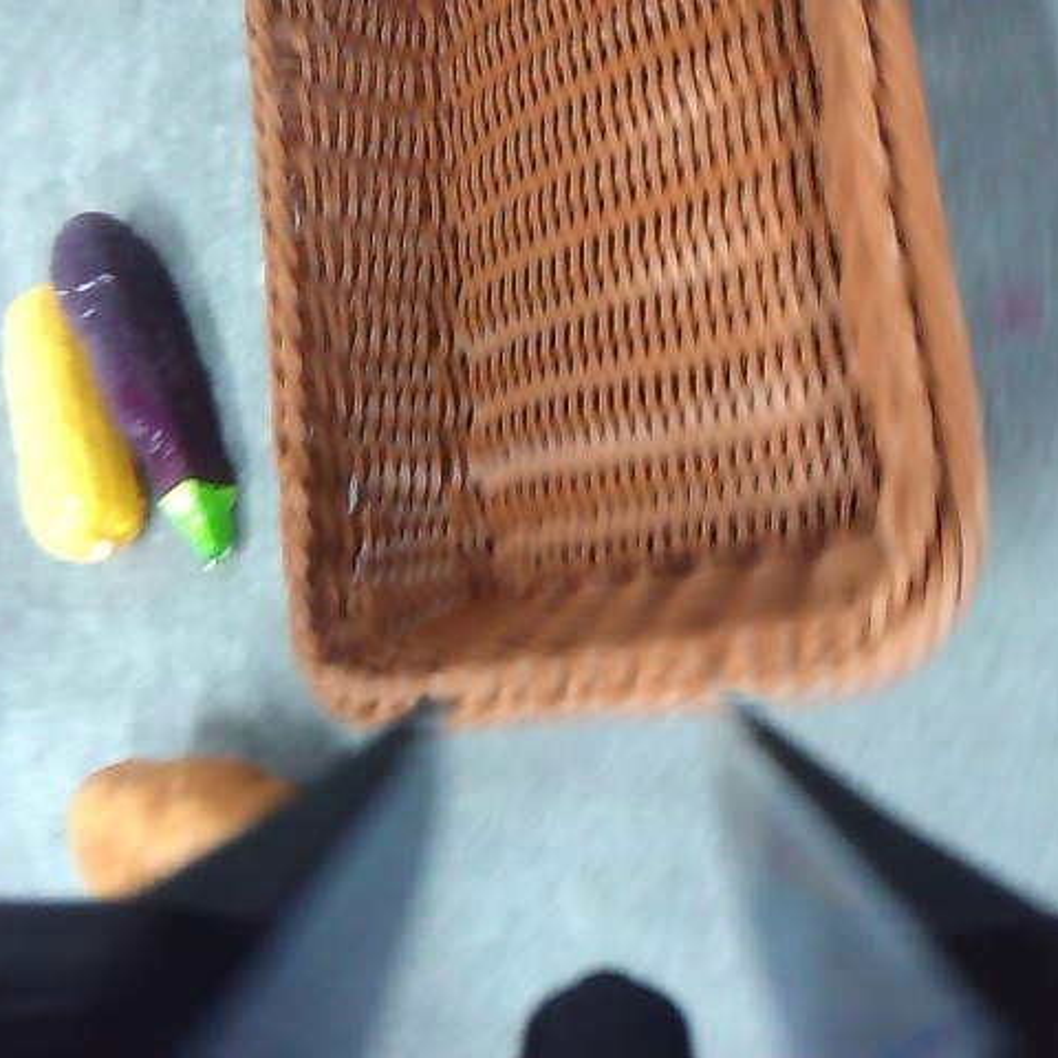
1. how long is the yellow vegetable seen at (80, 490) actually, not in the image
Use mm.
It measures roughly 117 mm.
